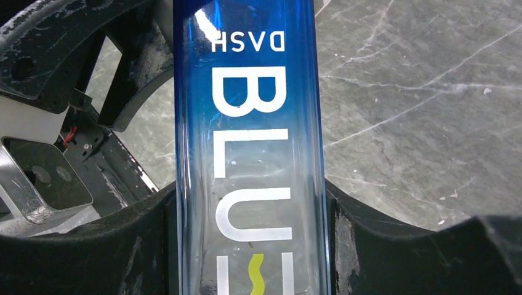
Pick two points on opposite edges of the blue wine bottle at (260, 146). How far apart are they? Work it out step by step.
Real span ≈ 5.8 cm
Opposite edges: (176, 148), (321, 146)
Span in the image = sqrt((321 - 176)^2 + (148 - 146)^2) = 145 px
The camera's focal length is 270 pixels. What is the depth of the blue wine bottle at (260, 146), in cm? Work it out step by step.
Depth = focal length * real span / span in the image = 270 * 5.8 / 145 = 10.8 cm
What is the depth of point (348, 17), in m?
0.413
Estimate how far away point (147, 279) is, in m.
0.081
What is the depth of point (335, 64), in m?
0.410
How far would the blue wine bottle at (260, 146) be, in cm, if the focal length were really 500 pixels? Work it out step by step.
Depth = focal length * real span / span in the image = 500 * 5.8 / 145 = 20.0 cm
